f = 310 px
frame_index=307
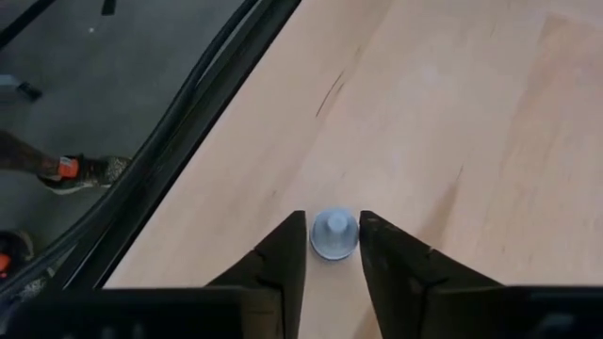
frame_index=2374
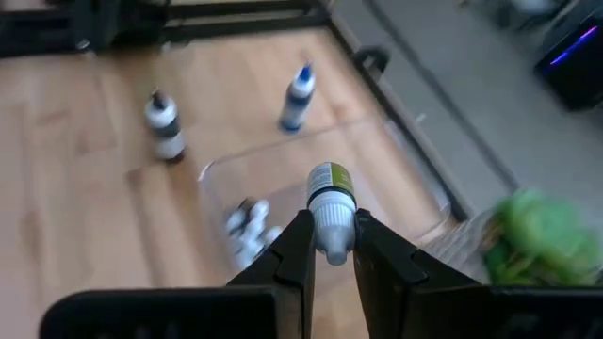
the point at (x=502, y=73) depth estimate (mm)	2287
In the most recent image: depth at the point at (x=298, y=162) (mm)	445
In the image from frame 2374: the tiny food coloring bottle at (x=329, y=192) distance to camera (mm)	111
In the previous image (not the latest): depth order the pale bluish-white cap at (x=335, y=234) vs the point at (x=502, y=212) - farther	point at (x=502, y=212)
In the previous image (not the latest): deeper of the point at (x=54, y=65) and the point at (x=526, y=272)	point at (x=54, y=65)
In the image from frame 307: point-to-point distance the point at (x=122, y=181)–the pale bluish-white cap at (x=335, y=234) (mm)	108
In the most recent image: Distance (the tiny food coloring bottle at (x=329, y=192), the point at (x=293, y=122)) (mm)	346
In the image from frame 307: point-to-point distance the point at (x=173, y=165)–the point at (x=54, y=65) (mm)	1480
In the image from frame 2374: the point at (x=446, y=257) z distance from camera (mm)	334
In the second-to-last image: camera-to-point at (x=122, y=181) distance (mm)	148
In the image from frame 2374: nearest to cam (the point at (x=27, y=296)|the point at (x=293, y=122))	point at (x=27, y=296)
